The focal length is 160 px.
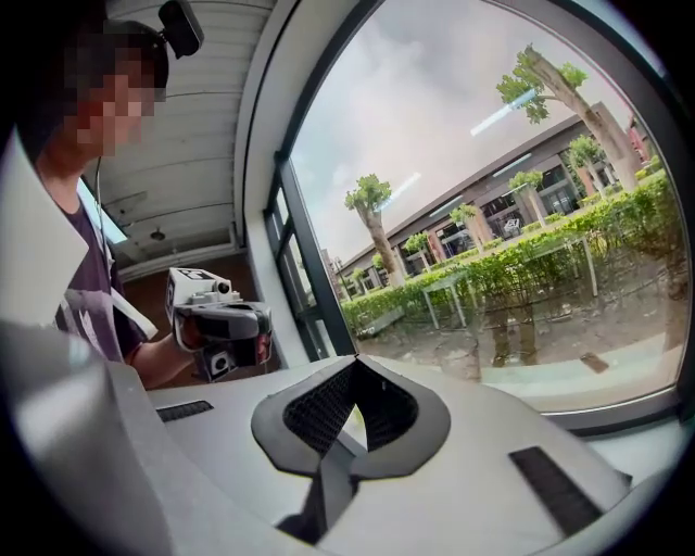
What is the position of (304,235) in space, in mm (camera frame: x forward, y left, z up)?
(1088, 332, 291)

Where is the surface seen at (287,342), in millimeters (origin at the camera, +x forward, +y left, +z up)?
(1625, 704, -703)

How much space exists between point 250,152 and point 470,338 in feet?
6.597

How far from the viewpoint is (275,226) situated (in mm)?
1847

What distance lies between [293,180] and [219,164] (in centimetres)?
102.4

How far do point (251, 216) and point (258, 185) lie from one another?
20.88 inches

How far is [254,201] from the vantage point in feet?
5.654

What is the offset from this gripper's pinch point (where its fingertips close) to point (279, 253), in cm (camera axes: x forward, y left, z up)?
(157.0, 78.3, 30.9)

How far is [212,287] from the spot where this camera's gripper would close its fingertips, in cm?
22.0

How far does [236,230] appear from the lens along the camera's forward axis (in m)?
2.347

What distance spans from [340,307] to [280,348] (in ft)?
3.383

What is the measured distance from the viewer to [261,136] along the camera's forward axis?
0.998 m

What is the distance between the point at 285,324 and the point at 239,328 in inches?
68.11

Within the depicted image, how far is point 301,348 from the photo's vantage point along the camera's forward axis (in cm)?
165.2

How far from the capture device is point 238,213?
1.934 metres

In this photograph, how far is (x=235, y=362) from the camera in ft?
0.555

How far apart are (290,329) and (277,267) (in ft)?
2.402

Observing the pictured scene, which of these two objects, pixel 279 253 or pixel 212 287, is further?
pixel 279 253

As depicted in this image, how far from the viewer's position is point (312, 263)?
1059 mm

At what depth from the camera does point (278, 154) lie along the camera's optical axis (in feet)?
3.941

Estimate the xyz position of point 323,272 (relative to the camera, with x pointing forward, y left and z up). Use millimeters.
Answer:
(1070, 196, 34)
